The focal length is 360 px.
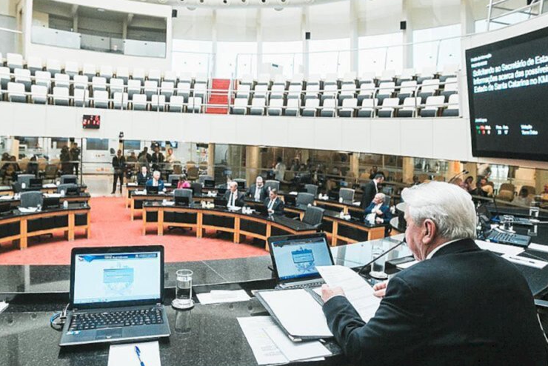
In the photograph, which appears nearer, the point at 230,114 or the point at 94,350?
the point at 94,350

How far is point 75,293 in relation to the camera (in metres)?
1.88

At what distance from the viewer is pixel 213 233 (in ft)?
30.4

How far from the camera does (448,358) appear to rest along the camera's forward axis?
146 centimetres

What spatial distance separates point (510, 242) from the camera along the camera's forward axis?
12.4 feet

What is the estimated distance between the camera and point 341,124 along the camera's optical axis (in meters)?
9.86

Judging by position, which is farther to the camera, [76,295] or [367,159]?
[367,159]

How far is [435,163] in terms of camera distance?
34.9 feet

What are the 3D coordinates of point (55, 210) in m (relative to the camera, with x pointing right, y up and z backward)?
(-4.74, -0.58, -7.50)

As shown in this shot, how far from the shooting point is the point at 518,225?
4754 mm

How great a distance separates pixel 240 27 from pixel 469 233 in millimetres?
16677

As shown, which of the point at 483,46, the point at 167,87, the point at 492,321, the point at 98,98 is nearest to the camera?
the point at 492,321

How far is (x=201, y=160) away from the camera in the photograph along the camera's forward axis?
1377 centimetres

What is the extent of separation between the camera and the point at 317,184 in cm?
1290

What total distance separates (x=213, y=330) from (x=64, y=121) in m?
10.4

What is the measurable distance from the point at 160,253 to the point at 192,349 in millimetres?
594

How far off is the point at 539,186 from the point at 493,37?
5059 millimetres

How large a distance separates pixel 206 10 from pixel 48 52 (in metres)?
7.12

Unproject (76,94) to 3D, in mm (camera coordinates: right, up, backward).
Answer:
(-6352, 2847, -10959)

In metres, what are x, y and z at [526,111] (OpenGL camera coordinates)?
(2.81, 0.82, -4.25)

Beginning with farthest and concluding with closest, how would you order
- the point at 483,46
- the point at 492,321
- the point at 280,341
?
the point at 483,46, the point at 280,341, the point at 492,321

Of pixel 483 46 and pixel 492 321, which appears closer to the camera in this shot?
pixel 492 321

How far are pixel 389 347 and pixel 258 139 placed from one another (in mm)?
10104
